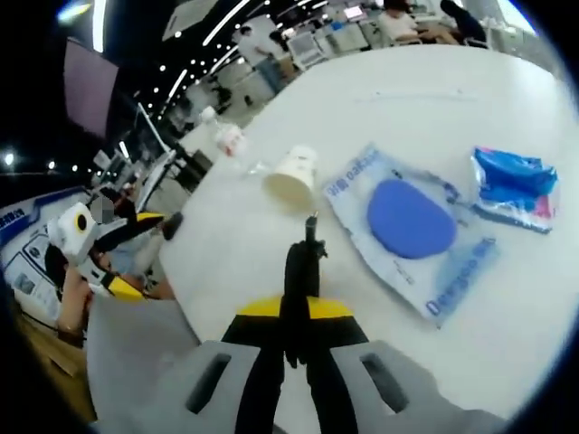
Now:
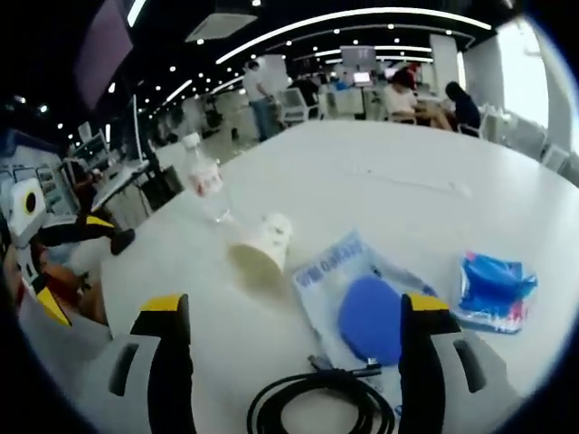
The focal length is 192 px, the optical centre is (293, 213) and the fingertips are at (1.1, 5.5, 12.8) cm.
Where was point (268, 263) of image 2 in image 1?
[298, 185]
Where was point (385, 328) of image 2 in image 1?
[412, 222]
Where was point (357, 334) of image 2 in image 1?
[385, 229]
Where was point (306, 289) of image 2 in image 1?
[335, 197]
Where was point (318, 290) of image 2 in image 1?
[347, 196]
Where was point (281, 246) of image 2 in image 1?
[307, 170]
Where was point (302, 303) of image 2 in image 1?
[333, 209]
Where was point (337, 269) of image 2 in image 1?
[361, 177]
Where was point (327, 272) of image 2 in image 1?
[353, 180]
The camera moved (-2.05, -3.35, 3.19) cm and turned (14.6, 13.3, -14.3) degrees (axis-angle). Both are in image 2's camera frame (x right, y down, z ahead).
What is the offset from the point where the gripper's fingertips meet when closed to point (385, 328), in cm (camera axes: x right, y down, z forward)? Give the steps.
Match in image 1: (412, 222)
Lens distortion: too large to triangulate
Depth by eye ≈ 14.0 cm
Right of the camera ≈ 8.6 cm
Down from the camera ≈ 10.7 cm
From the fingertips = (right, down, depth) − fingertips = (8.6, 10.7, 14.0) − (1.1, 5.5, 12.8) = (7.5, 5.2, 1.2) cm
Between the fingers? no
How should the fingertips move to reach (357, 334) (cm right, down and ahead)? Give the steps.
Match in image 1: (385, 229)
Lens distortion: too large to triangulate
Depth by eye ≈ 14.4 cm
Right of the camera ≈ 5.9 cm
Down from the camera ≈ 11.1 cm
From the fingertips = (right, down, depth) − fingertips = (5.9, 11.1, 14.4) − (1.1, 5.5, 12.8) = (4.8, 5.6, 1.6) cm
Between the fingers? no
